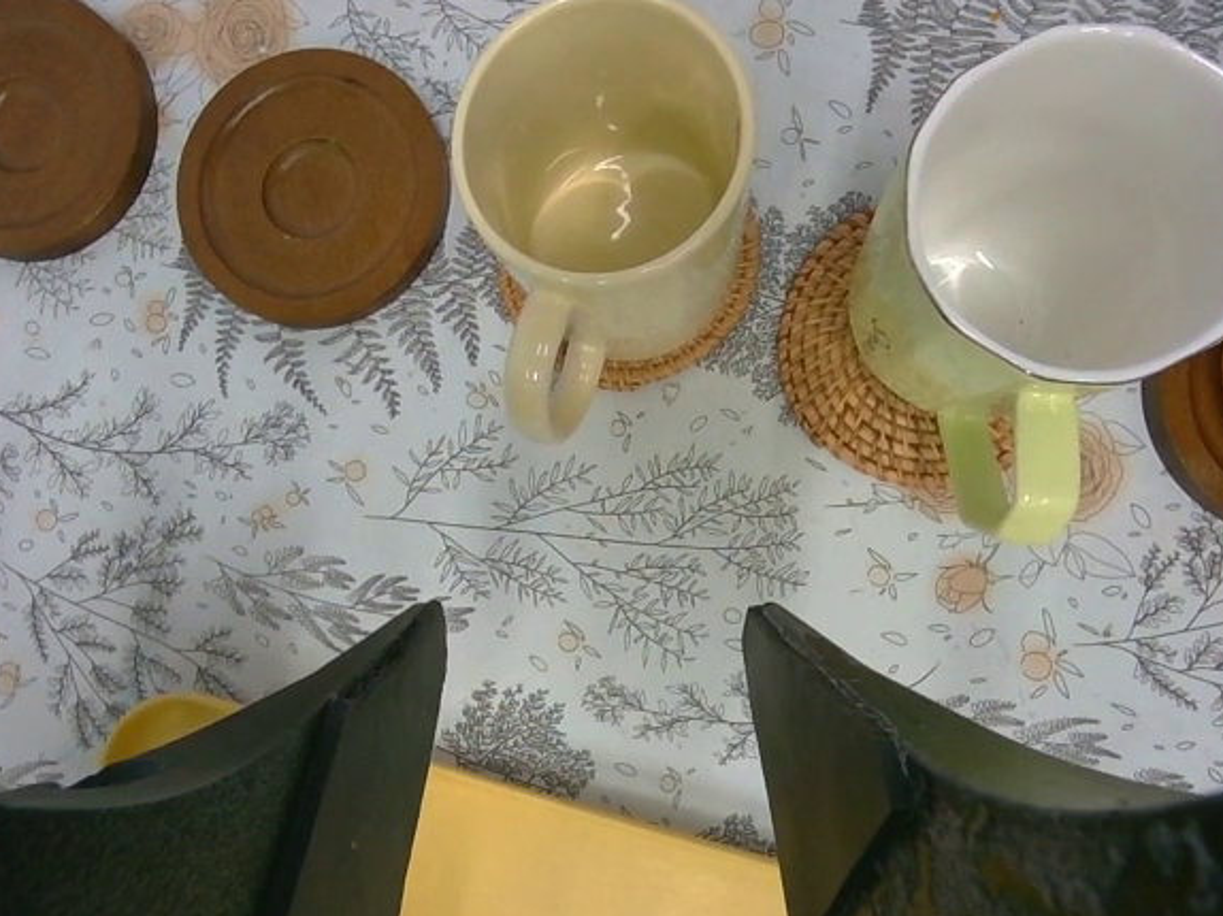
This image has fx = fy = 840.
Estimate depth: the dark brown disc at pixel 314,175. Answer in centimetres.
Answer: 32.7 cm
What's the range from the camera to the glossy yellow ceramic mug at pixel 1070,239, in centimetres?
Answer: 25.6 cm
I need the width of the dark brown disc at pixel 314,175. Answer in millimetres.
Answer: 107 mm
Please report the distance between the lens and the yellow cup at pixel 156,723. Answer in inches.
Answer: 12.6 in
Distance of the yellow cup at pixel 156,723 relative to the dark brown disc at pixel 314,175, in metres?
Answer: 0.223 m
